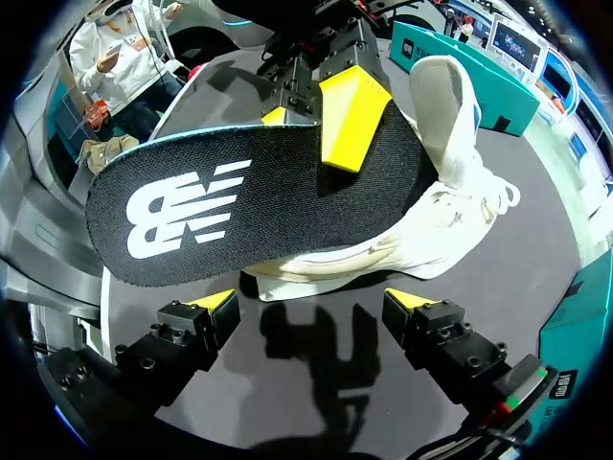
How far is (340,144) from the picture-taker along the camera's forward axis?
7.1cm

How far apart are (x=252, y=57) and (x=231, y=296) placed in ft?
2.365

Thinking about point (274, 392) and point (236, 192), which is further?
point (274, 392)

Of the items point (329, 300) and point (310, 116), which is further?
point (329, 300)

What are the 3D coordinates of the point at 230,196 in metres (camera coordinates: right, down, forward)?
(-0.029, -0.008, 0.068)

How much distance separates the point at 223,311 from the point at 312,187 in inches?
2.85

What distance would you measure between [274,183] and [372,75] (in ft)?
0.193

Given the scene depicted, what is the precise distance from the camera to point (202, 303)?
0.083m

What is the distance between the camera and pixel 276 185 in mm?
76

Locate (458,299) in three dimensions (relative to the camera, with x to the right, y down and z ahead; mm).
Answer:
(150, 81, 155)

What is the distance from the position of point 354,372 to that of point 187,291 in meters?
0.181

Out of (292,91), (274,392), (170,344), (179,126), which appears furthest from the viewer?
(179,126)

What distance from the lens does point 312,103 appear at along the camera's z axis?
10.5cm

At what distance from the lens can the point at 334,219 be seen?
0.101 meters

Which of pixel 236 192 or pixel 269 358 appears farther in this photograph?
pixel 269 358

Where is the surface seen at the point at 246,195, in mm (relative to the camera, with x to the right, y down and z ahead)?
(-23, -9, 71)

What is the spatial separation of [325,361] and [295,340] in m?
0.032

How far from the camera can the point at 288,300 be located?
170 millimetres

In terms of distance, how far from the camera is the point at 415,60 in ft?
1.112

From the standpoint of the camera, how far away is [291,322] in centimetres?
16.0

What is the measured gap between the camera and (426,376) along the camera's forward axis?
124 mm

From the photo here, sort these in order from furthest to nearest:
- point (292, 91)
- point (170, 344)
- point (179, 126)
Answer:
1. point (179, 126)
2. point (292, 91)
3. point (170, 344)

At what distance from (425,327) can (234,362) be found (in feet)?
0.549
